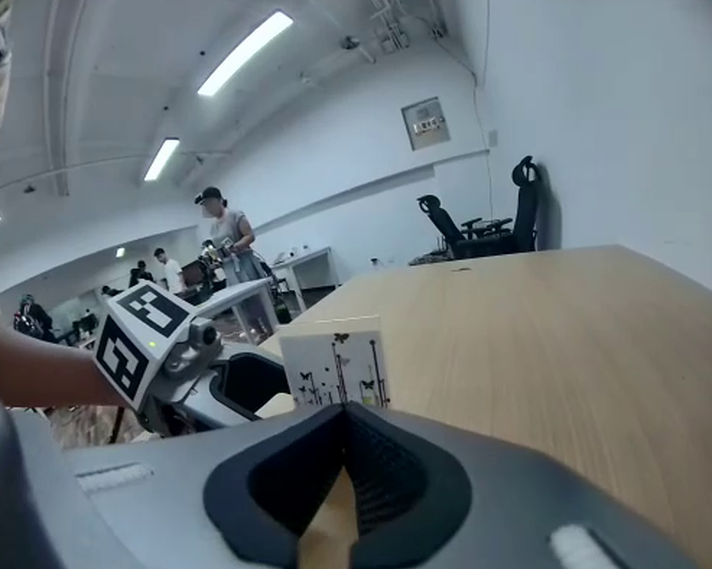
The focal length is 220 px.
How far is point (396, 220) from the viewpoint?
271.9 cm

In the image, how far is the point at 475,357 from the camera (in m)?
0.274

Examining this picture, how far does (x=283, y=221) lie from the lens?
3.417 meters

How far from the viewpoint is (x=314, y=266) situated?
345.9 cm

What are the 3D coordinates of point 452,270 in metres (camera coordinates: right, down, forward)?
(0.300, -0.044, 0.649)

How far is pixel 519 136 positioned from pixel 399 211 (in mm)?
1612

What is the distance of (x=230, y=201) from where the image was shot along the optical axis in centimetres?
364.7

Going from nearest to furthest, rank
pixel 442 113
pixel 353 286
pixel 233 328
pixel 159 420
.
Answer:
pixel 159 420, pixel 353 286, pixel 442 113, pixel 233 328

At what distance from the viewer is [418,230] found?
265.3 centimetres

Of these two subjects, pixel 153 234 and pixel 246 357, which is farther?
pixel 153 234

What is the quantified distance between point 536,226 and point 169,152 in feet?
13.302

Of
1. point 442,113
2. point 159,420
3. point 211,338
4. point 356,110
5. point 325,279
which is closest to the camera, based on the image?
point 159,420

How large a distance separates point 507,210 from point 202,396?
2.592m

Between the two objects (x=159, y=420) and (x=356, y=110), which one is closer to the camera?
(x=159, y=420)

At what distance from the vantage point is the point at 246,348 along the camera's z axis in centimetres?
19.5

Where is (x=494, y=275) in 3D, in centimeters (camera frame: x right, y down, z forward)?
(36.5, -2.7, 52.4)

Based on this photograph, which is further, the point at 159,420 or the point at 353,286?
the point at 353,286

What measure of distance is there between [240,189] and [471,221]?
11.991ft

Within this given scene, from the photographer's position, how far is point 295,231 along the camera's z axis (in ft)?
11.143

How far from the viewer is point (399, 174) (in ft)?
8.143

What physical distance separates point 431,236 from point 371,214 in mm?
814

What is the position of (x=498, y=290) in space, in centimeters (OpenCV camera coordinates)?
(31.6, 1.2, 43.7)

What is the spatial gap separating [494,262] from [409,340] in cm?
45.8
